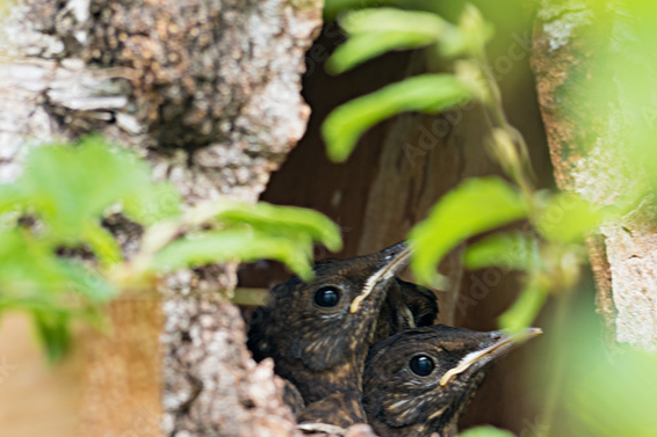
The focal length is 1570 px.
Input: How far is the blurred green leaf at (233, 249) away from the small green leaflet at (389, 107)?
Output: ~7 centimeters
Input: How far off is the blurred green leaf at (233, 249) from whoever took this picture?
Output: ~40 centimeters
